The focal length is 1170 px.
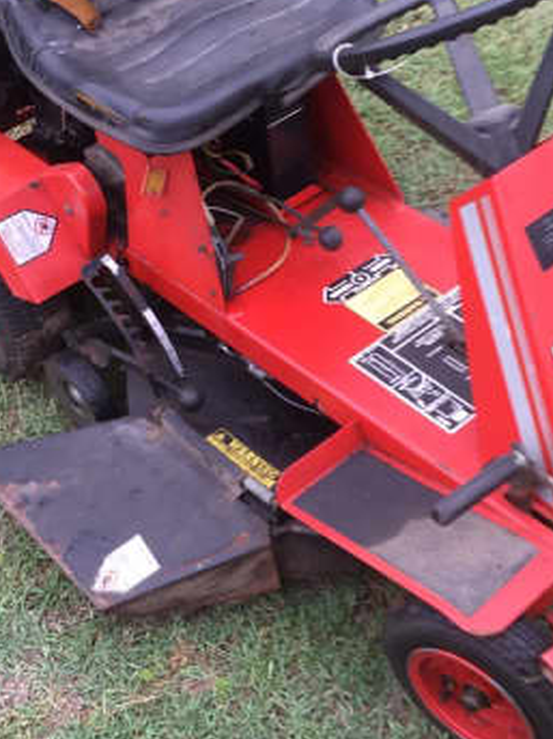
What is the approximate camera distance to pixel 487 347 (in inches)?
83.5

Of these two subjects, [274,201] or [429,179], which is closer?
[274,201]

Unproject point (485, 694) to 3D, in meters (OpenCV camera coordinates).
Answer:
(0.40, 0.62, 2.20)

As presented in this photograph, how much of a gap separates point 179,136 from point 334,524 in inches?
32.8

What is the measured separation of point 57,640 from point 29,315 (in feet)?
2.87

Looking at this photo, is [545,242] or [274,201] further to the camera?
[274,201]

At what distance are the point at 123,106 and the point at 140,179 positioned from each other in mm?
309

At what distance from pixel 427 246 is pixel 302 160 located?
401 millimetres

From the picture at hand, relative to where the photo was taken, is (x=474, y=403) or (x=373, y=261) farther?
(x=373, y=261)

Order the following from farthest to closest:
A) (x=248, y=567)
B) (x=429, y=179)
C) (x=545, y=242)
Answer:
(x=429, y=179), (x=248, y=567), (x=545, y=242)

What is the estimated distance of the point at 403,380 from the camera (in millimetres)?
2468

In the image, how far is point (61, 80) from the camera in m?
2.57

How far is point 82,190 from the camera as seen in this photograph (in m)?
2.85

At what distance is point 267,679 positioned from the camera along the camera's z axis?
98.7 inches

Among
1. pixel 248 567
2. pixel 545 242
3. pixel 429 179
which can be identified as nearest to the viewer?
pixel 545 242

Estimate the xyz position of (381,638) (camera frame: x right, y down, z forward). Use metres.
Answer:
(0.22, 0.56, 2.42)

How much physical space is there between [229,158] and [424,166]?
0.94 m

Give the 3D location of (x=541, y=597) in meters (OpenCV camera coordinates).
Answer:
(0.47, 0.41, 2.06)

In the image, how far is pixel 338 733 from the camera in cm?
239

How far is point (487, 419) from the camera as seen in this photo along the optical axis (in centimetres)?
219

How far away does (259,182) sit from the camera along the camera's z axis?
2930mm

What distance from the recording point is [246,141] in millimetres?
2905

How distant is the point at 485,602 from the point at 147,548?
80cm
